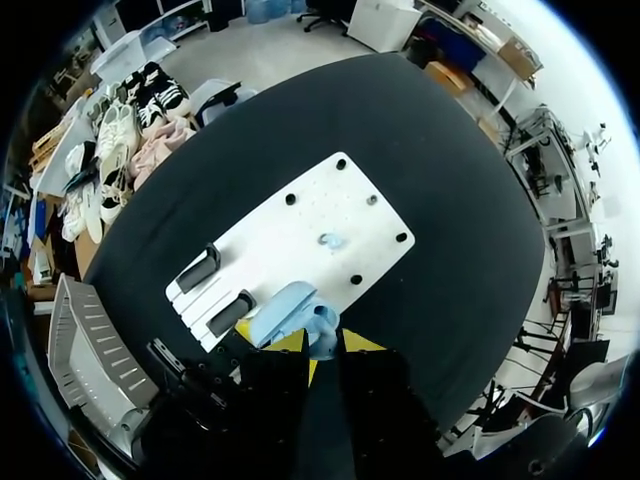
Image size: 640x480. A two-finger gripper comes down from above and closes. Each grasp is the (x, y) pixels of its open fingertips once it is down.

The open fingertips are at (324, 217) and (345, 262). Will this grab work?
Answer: Yes

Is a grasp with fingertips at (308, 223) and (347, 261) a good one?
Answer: Yes

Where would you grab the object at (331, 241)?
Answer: [[311, 220], [346, 262]]

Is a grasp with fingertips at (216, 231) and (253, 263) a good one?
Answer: No

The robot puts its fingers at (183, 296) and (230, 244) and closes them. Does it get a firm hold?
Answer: Yes

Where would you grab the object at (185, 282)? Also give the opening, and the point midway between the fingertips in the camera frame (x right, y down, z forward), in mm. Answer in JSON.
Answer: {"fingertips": [[195, 255], [215, 285]], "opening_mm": 43, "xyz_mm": [-138, 22, 216]}

